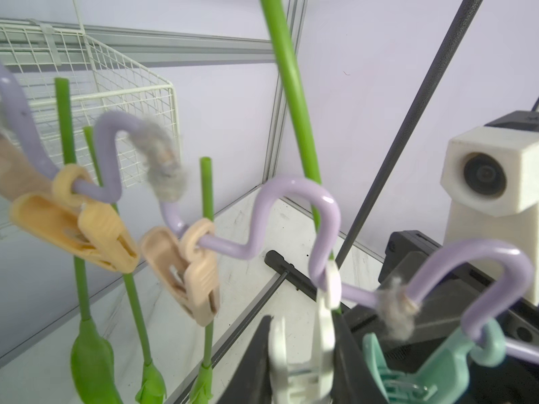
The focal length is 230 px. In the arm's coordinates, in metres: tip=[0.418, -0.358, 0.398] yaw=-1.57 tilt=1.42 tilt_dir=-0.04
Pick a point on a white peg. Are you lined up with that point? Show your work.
White peg: at (324, 336)
Where the gripper would land if lowered straight down: (303, 327)
Error right in the image ≈ 0.002 m
Error up in the image ≈ -0.012 m
Image right, in the arm's axes = (cos(yaw), sin(yaw)) = (cos(-1.57), sin(-1.57)) = (0.001, -1.000)
Image up, in the arm's axes = (-sin(yaw), cos(yaw)) = (1.000, 0.001)
Move = error right × image right + error up × image up = 0.002 × (0.001, -1.000) + (-0.012) × (1.000, 0.001) = (-0.012, -0.002) m
New position = tip + move = (0.418, -0.358) + (-0.012, -0.002) = (0.406, -0.360) m
Length of the move = √((-0.012)² + (-0.002)²) = 0.012 m
Lined up (within 0.02 m)? 0.012 < 0.02, so yes
